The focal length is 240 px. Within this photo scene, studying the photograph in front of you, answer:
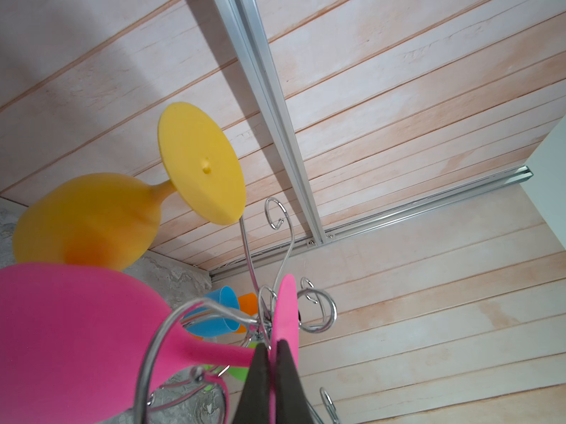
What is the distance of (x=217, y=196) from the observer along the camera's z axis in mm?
152

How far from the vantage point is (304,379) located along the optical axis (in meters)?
0.651

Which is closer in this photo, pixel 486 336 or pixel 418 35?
pixel 418 35

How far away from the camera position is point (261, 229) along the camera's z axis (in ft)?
2.126

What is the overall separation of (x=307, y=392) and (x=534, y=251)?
681 millimetres

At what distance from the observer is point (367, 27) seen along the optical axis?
11.26 inches

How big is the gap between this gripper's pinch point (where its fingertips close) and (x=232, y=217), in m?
0.090

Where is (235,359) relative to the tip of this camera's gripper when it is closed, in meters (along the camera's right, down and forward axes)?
(-0.017, 0.013, 0.019)

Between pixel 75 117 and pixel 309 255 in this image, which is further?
pixel 309 255

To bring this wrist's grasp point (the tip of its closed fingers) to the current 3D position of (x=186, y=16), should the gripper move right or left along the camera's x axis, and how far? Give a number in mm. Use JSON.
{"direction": "left", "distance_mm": 85}

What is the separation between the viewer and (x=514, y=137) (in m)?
0.572

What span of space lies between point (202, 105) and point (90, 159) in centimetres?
17.0

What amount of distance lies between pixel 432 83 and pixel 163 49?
1.252ft

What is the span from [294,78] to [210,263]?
583mm

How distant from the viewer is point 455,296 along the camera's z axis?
645mm

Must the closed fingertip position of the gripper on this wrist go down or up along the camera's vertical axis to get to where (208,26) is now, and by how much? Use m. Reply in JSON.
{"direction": "up", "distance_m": 0.224}

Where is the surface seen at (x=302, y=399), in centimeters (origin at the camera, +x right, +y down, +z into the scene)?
(0.5, 4.8, 6.4)

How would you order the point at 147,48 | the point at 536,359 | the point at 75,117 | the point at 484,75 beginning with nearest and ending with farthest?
the point at 147,48 < the point at 75,117 < the point at 484,75 < the point at 536,359

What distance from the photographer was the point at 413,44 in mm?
322

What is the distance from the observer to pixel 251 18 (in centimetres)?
19.6

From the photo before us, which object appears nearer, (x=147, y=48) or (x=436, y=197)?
(x=147, y=48)

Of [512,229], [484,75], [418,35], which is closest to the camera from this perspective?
[418,35]

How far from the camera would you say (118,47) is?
0.225 metres

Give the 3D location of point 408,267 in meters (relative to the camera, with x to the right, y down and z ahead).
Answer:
(0.353, 0.148, 0.691)

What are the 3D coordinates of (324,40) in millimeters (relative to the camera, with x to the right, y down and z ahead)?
(46, -185, 283)

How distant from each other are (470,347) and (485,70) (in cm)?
57.6

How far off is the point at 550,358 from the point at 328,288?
1.665 feet
